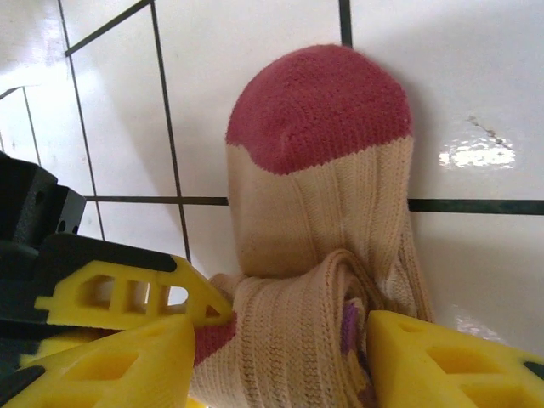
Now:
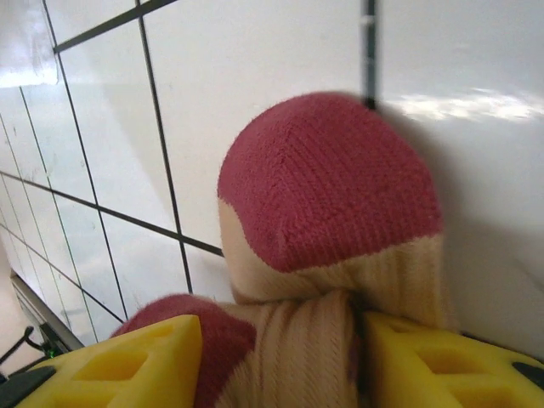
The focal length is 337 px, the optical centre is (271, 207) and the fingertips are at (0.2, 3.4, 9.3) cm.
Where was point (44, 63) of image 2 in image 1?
[56, 63]
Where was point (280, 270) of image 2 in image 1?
[279, 172]
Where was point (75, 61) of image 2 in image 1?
[85, 57]
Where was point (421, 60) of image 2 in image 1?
out of view
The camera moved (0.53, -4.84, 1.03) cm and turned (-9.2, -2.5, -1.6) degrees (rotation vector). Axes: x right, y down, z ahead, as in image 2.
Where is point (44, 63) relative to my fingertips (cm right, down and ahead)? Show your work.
Same point in image 1: (56, 63)
Lens distortion: small
With the camera's turn undone = (56, 63) rotated by (9.2, 2.5, 1.6) degrees = (64, -7)
Parallax in y = -7 - 63 = -70 px
Pixels from centre = -7 - 207 = -214 px
Depth = (focal length * move down - pixels from centre * move ahead) / parallax = (337 * (-4.84) - (-214) * 1.03) / (-70) = (-1631.08 - (-220.42)) / (-70) = -1410.66 / (-70) = 20.2 cm
Right of the camera ~ -13.8 cm
Down from the camera ~ -8.7 cm
Offset = (right, down, depth) - fingertips = (-13.8, -8.7, 20.2) - (0.2, 3.4, 9.3) = (-14.0, -12.1, 10.9) cm
Would closing now pinch that exact spot? no
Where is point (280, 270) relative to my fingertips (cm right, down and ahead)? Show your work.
Same point in image 1: (279, 172)
Lens distortion: small
With the camera's turn undone = (279, 172) rotated by (9.2, 2.5, 1.6) degrees = (296, 116)
Parallax in y = 116 - 270 = -154 px
Pixels from centre = 116 - 207 = -91 px
Depth = (focal length * move down - pixels from centre * move ahead) / parallax = (337 * (-4.84) - (-91) * 1.03) / (-154) = (-1631.08 - (-93.73)) / (-154) = -1537.35 / (-154) = 10.0 cm
Right of the camera = (x - centre x) * depth / focal length = (280 - 271) * 10.0 / 337 = 0.3 cm
Down from the camera = (y - centre y) * depth / focal length = (270 - 207) * 10.0 / 337 = 1.9 cm
Offset = (right, down, depth) - fingertips = (0.3, 1.9, 10.0) - (0.2, 3.4, 9.3) = (0.1, -1.5, 0.7) cm
Would closing now pinch that exact spot? maybe
